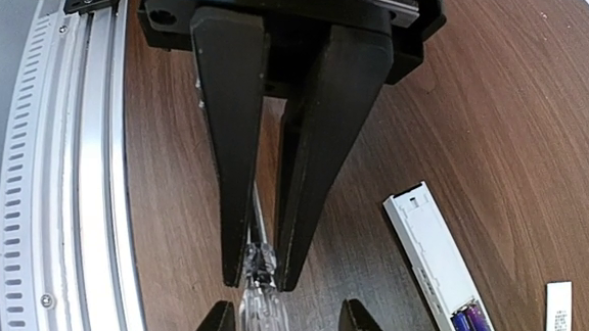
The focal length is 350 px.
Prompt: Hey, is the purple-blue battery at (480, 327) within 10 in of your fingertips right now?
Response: Yes.

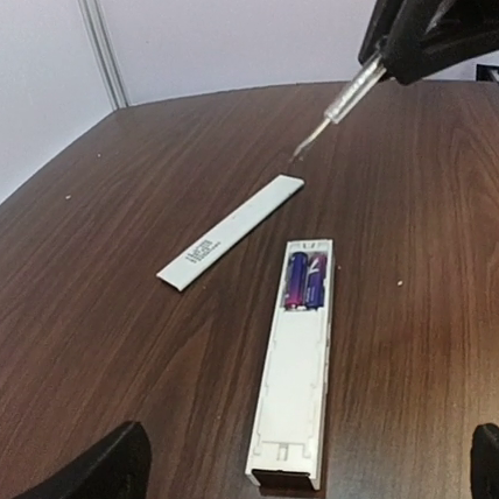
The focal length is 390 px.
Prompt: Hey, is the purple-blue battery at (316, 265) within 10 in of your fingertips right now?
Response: Yes.

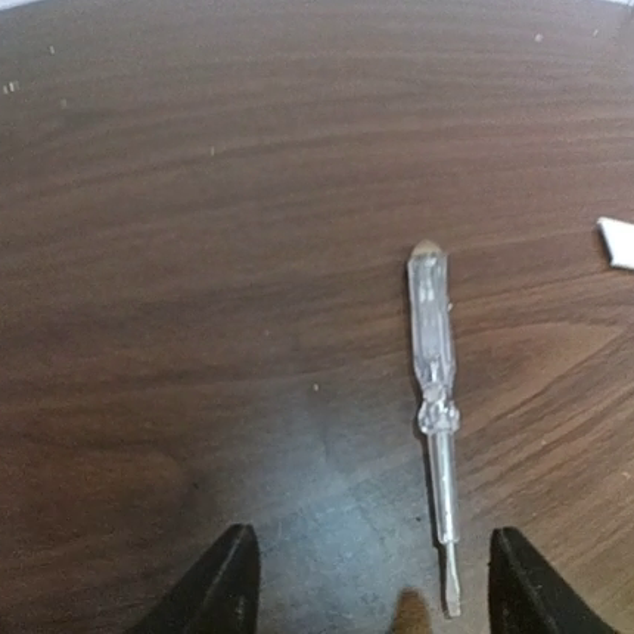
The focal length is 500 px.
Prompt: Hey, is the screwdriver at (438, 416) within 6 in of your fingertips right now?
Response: Yes.

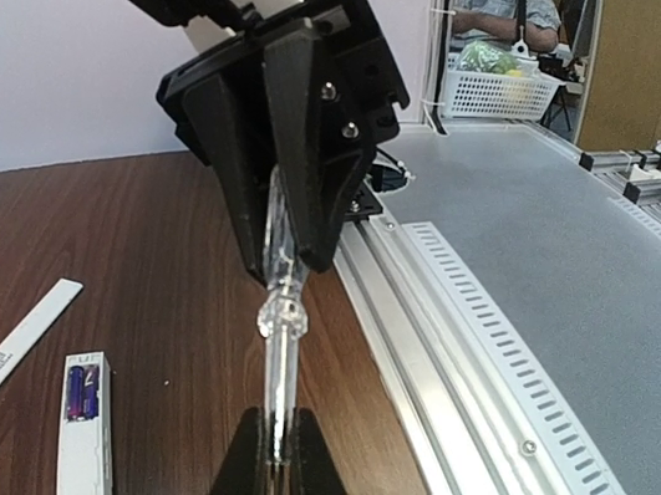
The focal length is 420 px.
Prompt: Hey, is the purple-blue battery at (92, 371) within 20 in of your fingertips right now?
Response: Yes.

